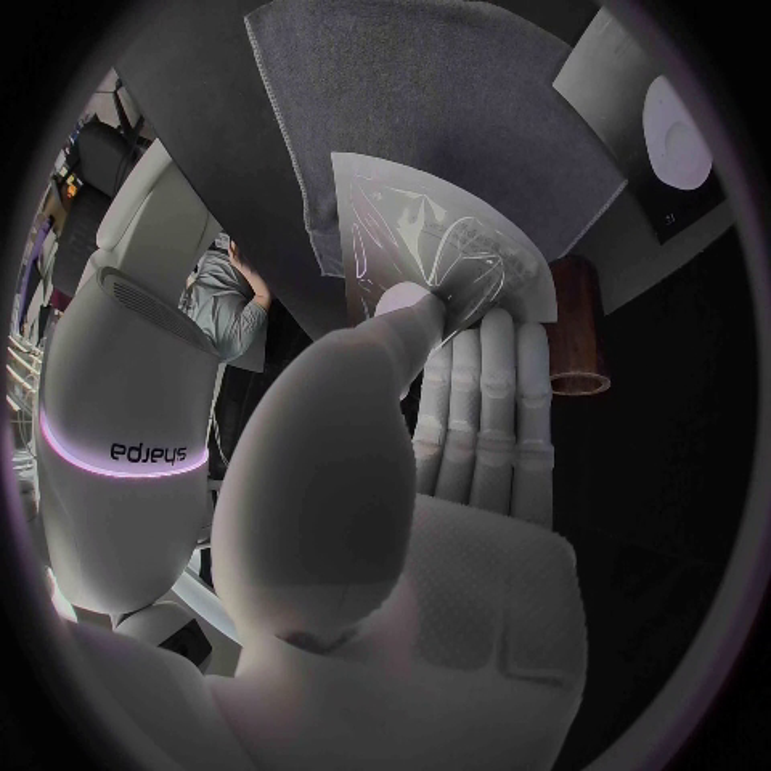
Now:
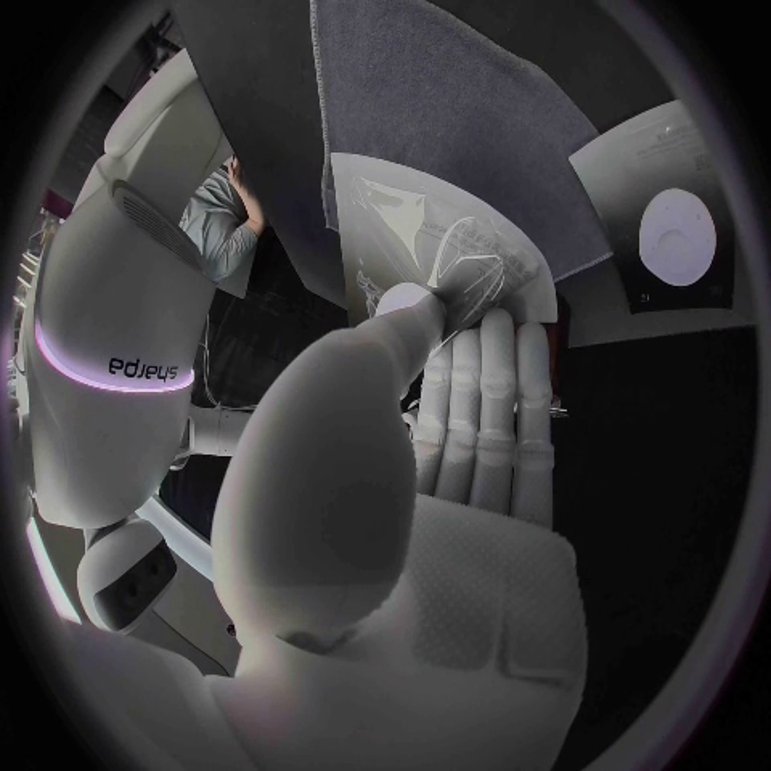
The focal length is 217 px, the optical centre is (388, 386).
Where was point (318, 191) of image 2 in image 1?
[307, 238]
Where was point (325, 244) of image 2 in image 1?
[326, 296]
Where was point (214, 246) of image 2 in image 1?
[226, 327]
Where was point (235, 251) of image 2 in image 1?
[247, 328]
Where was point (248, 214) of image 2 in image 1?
[254, 291]
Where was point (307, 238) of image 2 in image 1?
[308, 294]
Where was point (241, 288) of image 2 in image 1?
[259, 362]
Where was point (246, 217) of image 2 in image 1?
[253, 294]
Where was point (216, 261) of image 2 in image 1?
[229, 341]
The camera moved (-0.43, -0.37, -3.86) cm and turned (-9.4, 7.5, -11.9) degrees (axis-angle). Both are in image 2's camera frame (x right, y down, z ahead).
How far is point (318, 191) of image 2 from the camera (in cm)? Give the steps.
In image 1: (307, 238)
Lens distortion: too large to triangulate
Depth by eye ≈ 26.4 cm
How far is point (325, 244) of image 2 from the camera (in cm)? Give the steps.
In image 1: (326, 296)
Lens distortion: too large to triangulate
Depth by eye ≈ 40.6 cm
